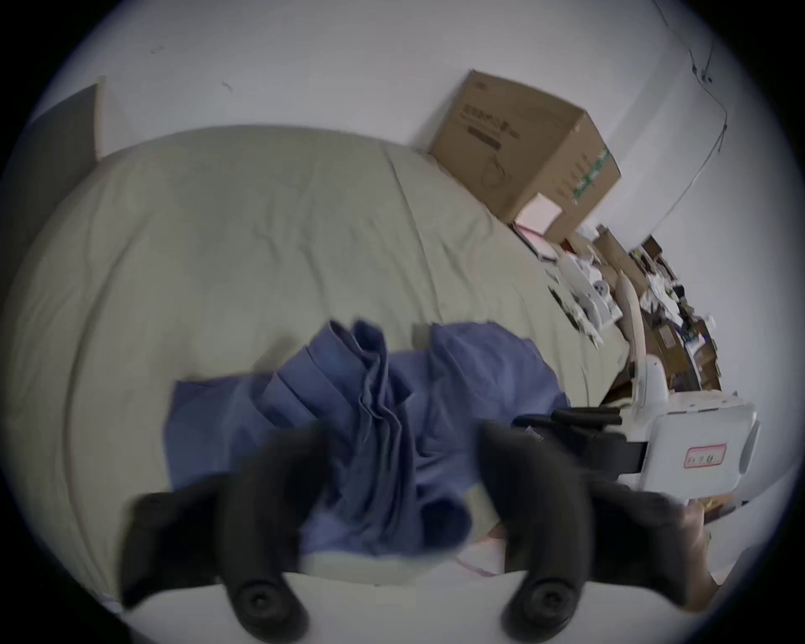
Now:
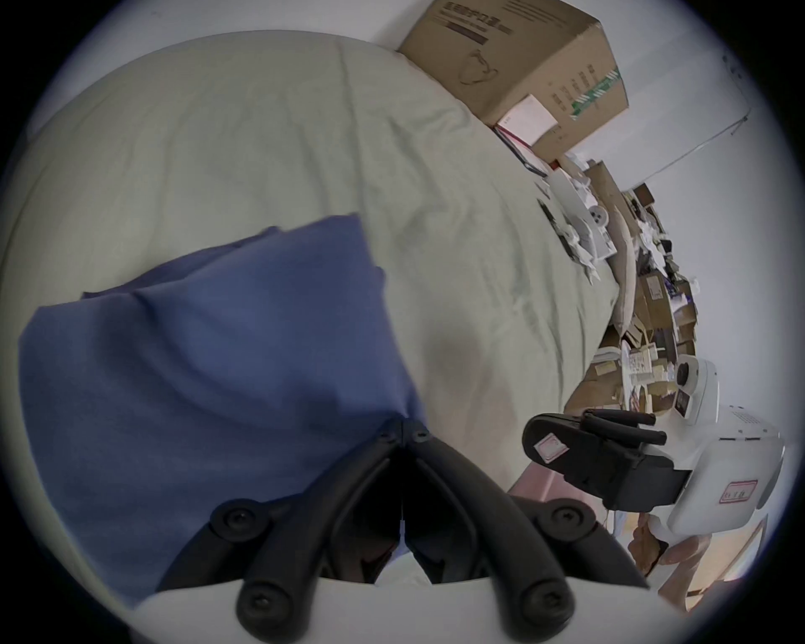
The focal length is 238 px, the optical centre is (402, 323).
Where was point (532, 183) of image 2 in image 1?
[544, 272]
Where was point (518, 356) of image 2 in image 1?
hidden
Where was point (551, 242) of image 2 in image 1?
[558, 320]
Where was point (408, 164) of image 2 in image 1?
[459, 281]
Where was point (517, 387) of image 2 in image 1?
hidden
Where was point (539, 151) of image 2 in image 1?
[550, 236]
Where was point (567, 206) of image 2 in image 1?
[575, 284]
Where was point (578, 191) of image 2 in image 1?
[583, 271]
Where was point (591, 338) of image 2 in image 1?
[595, 391]
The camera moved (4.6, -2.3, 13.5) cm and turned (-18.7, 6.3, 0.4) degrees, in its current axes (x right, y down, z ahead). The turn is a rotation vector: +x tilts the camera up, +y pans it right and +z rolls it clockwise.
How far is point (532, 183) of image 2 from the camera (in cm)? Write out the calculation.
In image 1: (544, 272)
Lens distortion: too large to triangulate
Estimated depth ~ 42.9 cm
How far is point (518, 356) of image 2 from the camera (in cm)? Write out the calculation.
In image 1: hidden, so can't triangulate
Estimated depth ~ 20.8 cm
